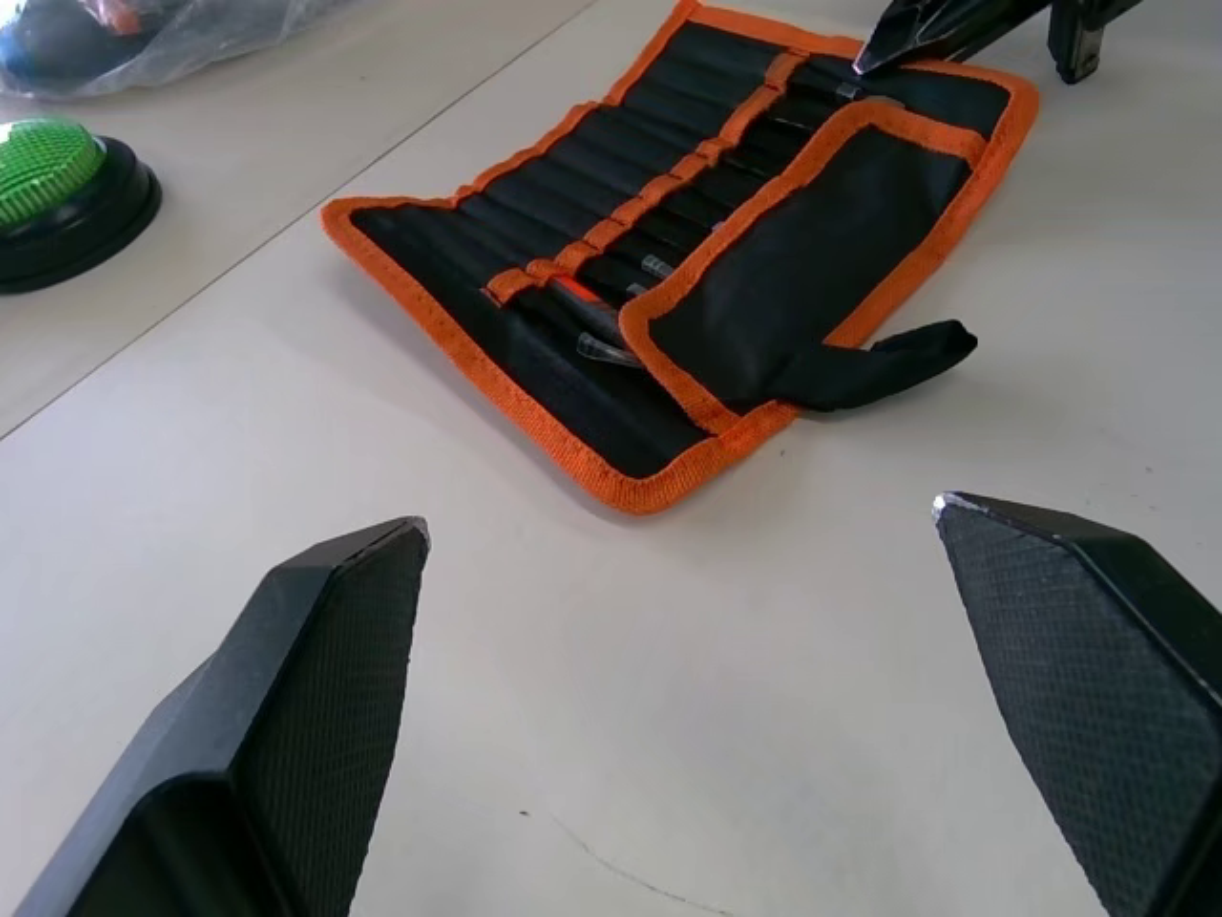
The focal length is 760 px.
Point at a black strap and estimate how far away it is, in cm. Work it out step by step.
Position in the image: (825, 377)
Edges: (770, 390), (972, 350)
Apparent size = √((972 − 770)² + (390 − 350)²) = 206 px
Real size ≈ 5.6 cm
Depth = focal length × real size ÷ apparent size = 760 × 5.6 ÷ 206 = 20.7 cm
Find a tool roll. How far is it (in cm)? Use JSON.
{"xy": [669, 277], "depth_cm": 23.9}
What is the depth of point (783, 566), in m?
0.186
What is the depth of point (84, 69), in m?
0.352
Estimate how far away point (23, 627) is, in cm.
19.1
